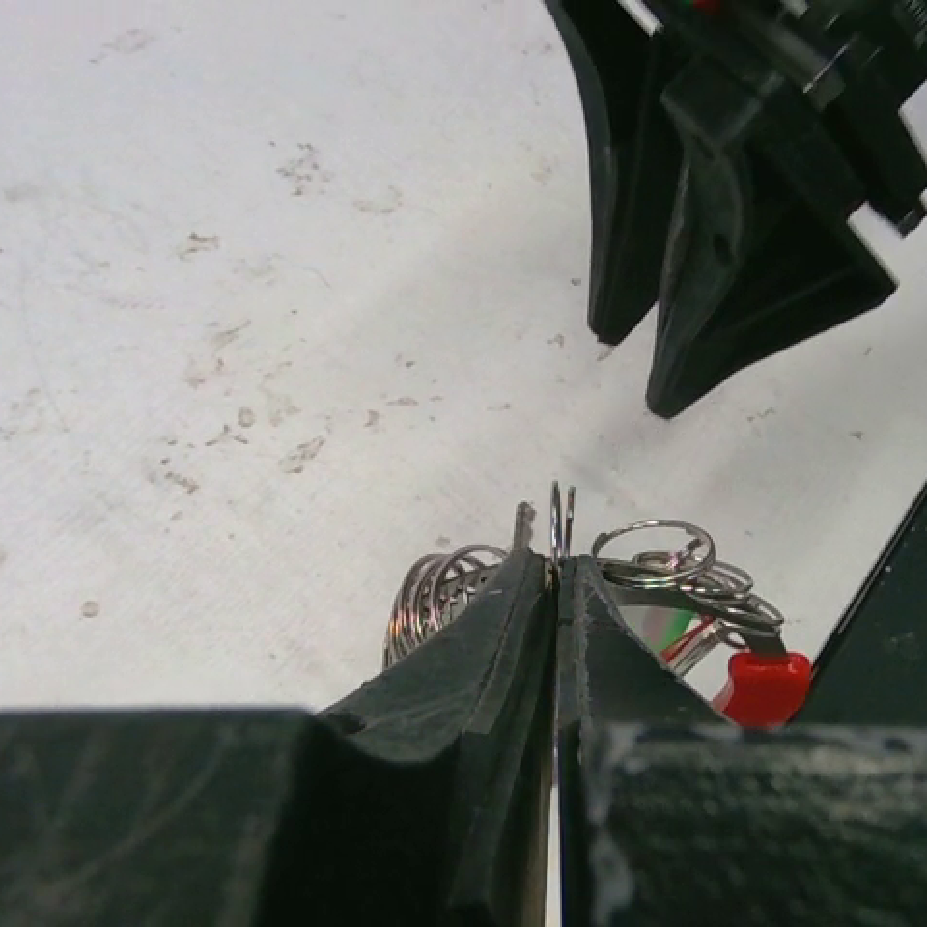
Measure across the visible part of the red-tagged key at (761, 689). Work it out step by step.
Real size ≈ 1.9 cm
Edge pixels: (723, 688), (808, 691)
Apparent size = √((808 - 723)² + (691 - 688)²) = 85 px
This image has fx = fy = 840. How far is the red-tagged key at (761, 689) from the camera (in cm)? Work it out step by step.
Distance = focal length × real size / apparent size = 840 × 1.9 / 85 = 18.8 cm
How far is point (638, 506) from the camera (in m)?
0.367
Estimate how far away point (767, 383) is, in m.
0.404
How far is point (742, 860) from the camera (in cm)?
3.0
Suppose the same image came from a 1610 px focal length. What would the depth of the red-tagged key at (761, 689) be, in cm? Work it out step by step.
Distance = focal length × real size / apparent size = 1610 × 1.9 / 85 = 36.0 cm
